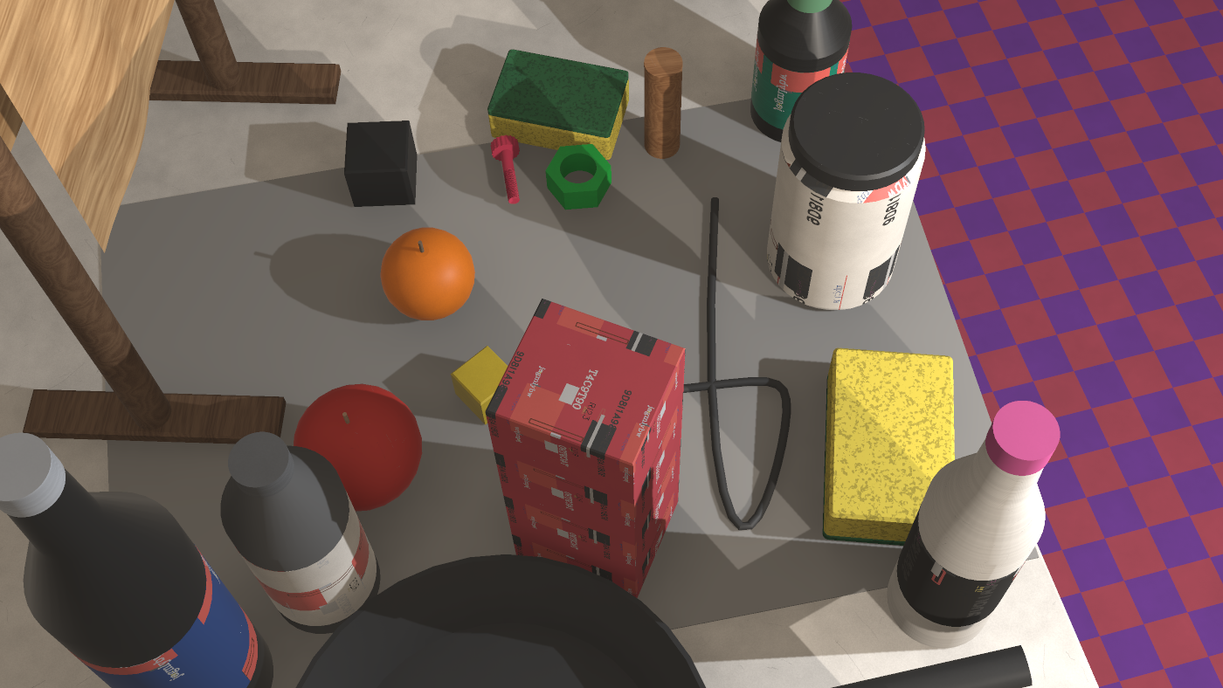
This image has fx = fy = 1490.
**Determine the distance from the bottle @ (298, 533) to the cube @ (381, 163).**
31.1 centimeters

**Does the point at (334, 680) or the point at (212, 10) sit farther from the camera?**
the point at (212, 10)

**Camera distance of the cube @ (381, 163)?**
98.1 centimeters

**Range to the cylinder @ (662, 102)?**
97.4 centimeters

